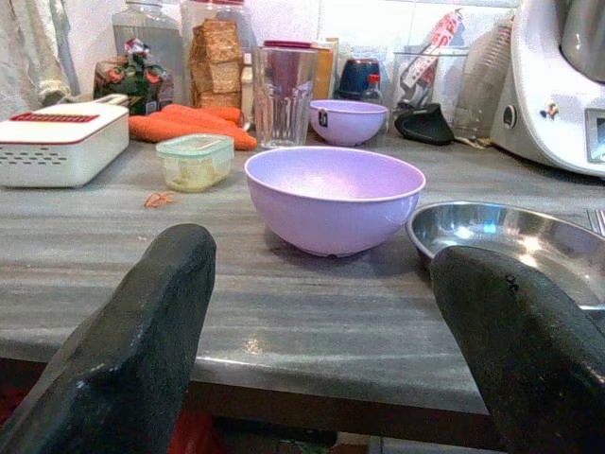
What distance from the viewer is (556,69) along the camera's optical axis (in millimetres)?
566

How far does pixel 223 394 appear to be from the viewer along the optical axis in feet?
0.670

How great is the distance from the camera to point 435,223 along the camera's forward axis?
31.6 cm

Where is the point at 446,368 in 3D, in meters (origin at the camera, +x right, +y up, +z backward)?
(0.074, -0.076, -0.200)

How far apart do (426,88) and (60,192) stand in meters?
0.633

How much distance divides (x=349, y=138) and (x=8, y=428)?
61.6 cm

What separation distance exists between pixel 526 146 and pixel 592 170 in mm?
93

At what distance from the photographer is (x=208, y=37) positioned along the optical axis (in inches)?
26.79

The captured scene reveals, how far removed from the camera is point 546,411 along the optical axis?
0.206ft

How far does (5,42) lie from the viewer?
76.6cm

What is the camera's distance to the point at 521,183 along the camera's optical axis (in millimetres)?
515

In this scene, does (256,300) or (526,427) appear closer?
(526,427)

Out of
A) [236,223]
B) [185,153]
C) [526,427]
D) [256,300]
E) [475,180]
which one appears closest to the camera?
[526,427]

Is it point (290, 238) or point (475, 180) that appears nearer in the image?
point (290, 238)

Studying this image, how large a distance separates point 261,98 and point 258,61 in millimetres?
44

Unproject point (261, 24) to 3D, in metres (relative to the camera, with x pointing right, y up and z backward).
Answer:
(-0.092, 0.408, -0.773)

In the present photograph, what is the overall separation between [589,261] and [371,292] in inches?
6.58

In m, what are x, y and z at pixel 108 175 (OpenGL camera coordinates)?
(-0.234, 0.058, -0.447)

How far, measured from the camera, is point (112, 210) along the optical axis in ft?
1.181

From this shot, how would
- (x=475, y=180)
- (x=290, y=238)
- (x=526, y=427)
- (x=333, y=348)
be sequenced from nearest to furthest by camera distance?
(x=526, y=427), (x=333, y=348), (x=290, y=238), (x=475, y=180)

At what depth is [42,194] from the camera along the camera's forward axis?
384 millimetres

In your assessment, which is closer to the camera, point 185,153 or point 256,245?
point 256,245

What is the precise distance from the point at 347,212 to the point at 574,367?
7.56 inches
